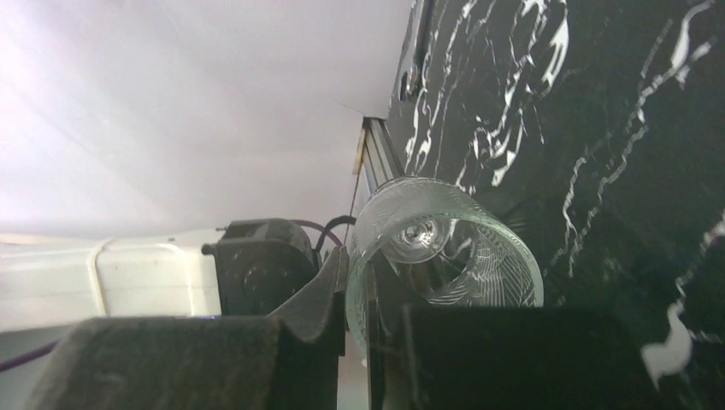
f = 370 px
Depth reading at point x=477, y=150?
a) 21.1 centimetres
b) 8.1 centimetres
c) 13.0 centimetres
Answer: a
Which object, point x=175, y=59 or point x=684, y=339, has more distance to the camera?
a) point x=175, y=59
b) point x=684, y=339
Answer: a
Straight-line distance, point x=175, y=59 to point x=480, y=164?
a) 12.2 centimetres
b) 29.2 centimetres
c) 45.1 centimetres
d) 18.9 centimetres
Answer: c
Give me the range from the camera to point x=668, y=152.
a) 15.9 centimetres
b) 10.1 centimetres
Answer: b
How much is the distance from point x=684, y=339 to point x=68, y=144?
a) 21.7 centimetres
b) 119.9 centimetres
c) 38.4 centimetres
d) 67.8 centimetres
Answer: d
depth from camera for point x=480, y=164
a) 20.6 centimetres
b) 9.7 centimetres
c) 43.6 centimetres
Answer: a
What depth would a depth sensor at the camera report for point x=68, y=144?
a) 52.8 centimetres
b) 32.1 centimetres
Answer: a
